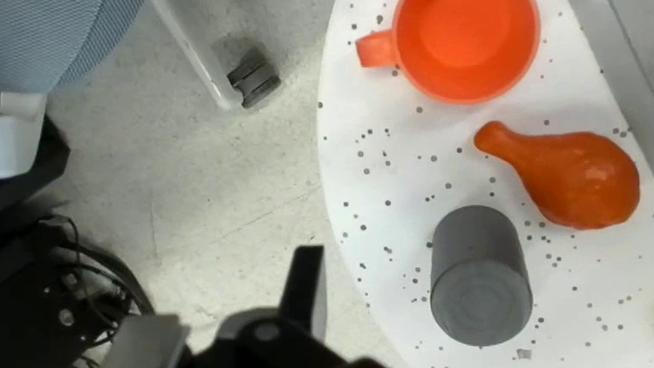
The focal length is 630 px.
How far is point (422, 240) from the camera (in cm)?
32.9
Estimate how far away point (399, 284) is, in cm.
34.1
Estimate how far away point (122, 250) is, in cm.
99.1
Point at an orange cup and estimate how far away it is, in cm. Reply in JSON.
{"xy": [466, 28], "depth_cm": 28.4}
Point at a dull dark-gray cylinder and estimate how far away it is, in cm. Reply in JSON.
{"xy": [481, 276], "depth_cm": 26.3}
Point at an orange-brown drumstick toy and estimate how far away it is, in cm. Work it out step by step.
Pixel: (573, 174)
Endpoints: (550, 221), (560, 135)
Span in the image = √((560 - 550)² + (221 - 135)²) = 87 px
Real span ≈ 4.0 cm
Depth = focal length · real span / span in the image = 630 · 4.0 / 87 = 29.0 cm
